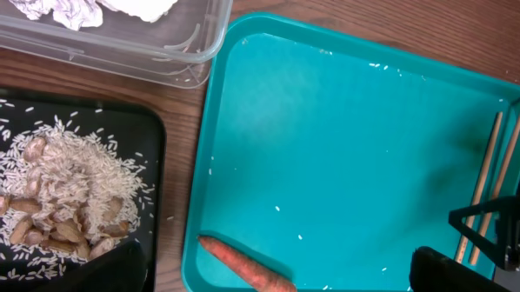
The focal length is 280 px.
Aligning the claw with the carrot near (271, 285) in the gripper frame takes 0.8 centimetres to the left and 18.0 centimetres down.
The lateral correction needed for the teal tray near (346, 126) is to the right.
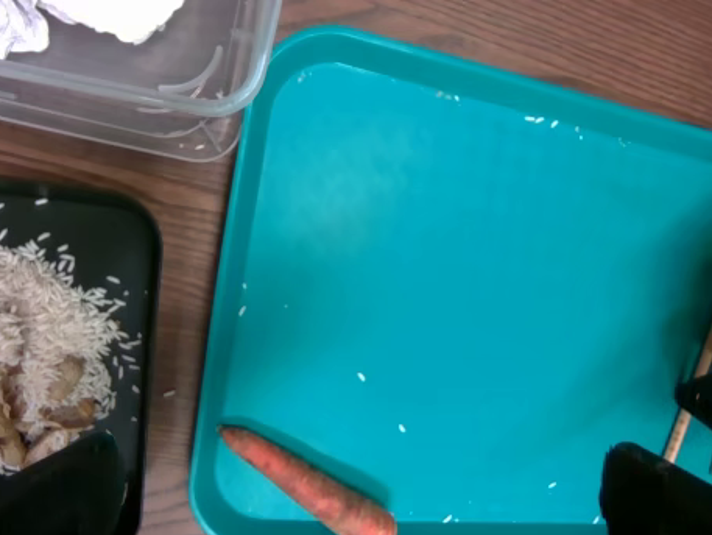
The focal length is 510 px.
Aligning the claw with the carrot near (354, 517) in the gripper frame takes 0.6 centimetres to the left and 18.3 centimetres down.
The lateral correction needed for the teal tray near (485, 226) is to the right.
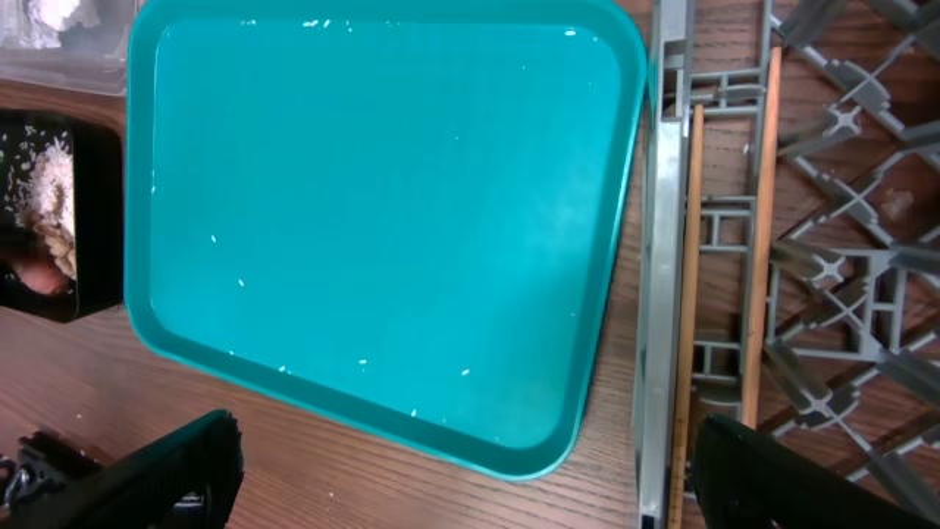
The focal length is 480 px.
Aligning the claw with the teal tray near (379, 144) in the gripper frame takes 6.2 centimetres to the left and 0.7 centimetres up.
